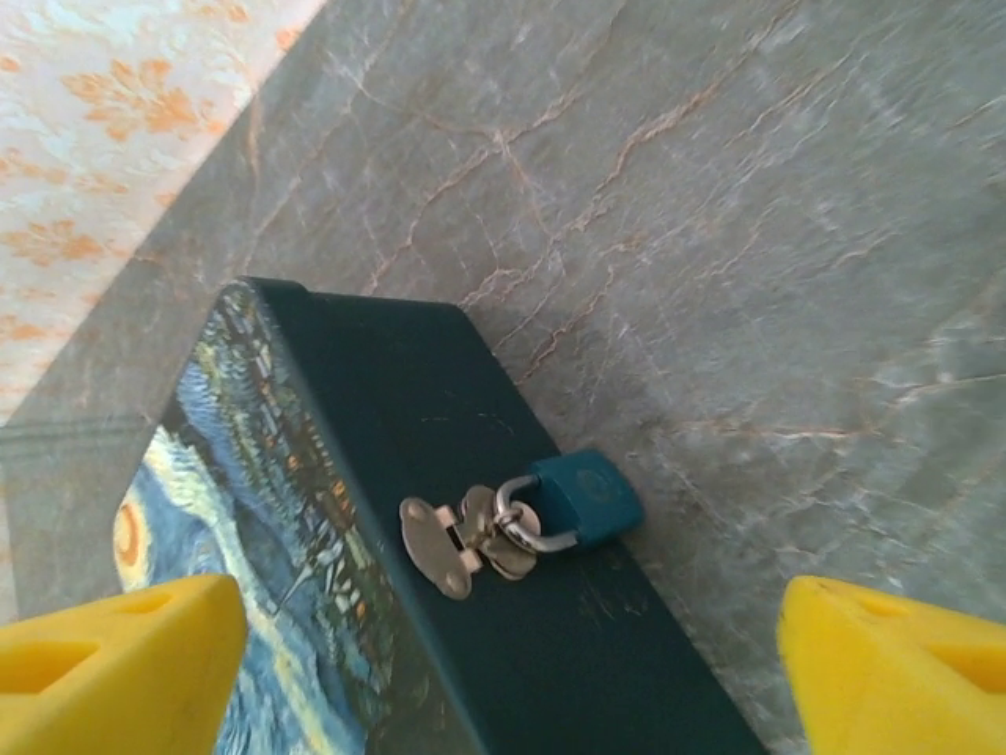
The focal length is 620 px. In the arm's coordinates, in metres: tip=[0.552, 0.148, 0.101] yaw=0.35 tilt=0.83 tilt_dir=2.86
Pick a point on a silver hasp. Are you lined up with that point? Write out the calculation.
Silver hasp: pixel (456, 545)
Where the gripper would land if lowered straight down: (717, 514)
Error right in the picture: about -0.034 m
Error up in the picture: about -0.002 m
Picture right, in the arm's axes = (cos(yaw), sin(yaw)) = (cos(0.35), sin(0.35)) = (0.939, 0.343)
Picture up, in the arm's axes = (-sin(yaw), cos(yaw)) = (-0.343, 0.939)
Move = error right * picture right + error up * picture up = -0.034 * (0.939, 0.343) + (-0.002) * (-0.343, 0.939) = (-0.031, -0.014) m
Target = tip + move = (0.552, 0.148) + (-0.031, -0.014) = (0.521, 0.134) m
Length of the move = sqrt((-0.031)^2 + (-0.014)^2) = 0.034 m
Lined up (within 0.02 m)? 0.034 >= 0.02, so no
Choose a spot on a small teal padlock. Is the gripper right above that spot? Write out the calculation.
Small teal padlock: pixel (587, 494)
Where the gripper would land if lowered straight down: (717, 514)
Error right in the picture: about -0.026 m
Error up in the picture: about 0.004 m
Picture right, in the arm's axes = (cos(yaw), sin(yaw)) = (cos(0.35), sin(0.35)) = (0.939, 0.343)
Picture up, in the arm's axes = (-sin(yaw), cos(yaw)) = (-0.343, 0.939)
Move = error right * picture right + error up * picture up = -0.026 * (0.939, 0.343) + 0.004 * (-0.343, 0.939) = (-0.026, -0.005) m
Target = tip + move = (0.552, 0.148) + (-0.026, -0.005) = (0.526, 0.143) m
Length of the move = sqrt((-0.026)^2 + (-0.005)^2) = 0.026 m
Lined up (within 0.02 m)? 0.026 >= 0.02, so no
